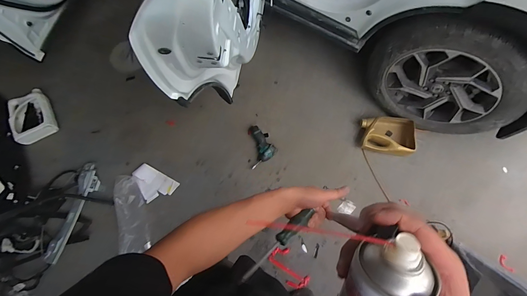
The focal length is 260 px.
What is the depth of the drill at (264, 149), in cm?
153.3
